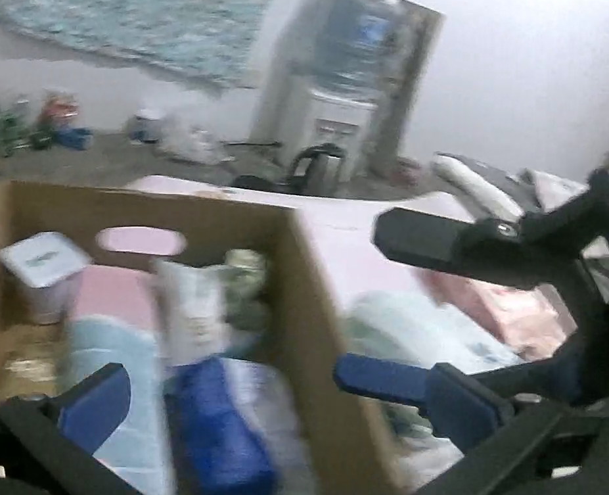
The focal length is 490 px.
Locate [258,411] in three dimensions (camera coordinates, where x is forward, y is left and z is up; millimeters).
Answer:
(347, 33, -121)

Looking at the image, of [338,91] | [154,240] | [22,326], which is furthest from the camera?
[338,91]

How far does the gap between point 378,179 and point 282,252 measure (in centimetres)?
167.9

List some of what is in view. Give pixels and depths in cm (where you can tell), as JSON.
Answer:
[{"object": "kettle", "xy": [315, 164], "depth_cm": 169.5}, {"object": "folded light blue cloth", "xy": [106, 344], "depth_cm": 32.8}, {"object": "water dispenser", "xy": [339, 83]}, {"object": "white pouch", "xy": [188, 305], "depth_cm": 41.0}, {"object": "white tub", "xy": [43, 266], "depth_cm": 37.4}]

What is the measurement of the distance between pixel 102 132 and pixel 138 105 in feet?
0.589

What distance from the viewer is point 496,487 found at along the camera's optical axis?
6.7 centimetres

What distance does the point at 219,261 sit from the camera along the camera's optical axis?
1.549ft

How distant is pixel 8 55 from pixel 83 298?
1.561 metres

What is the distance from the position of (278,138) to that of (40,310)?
165.4 centimetres

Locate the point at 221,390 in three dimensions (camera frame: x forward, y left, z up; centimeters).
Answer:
(34.3, 6.0, -10.4)

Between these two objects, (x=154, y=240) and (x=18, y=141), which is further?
(x=18, y=141)

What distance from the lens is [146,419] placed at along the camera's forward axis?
12.49 inches

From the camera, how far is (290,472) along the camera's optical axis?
317 mm

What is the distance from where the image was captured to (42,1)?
1.383 metres

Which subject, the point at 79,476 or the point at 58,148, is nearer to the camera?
the point at 79,476

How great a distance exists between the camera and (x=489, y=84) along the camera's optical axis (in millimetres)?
2127

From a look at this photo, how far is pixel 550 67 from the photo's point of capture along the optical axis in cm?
217.7

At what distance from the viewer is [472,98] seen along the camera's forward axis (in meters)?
2.150
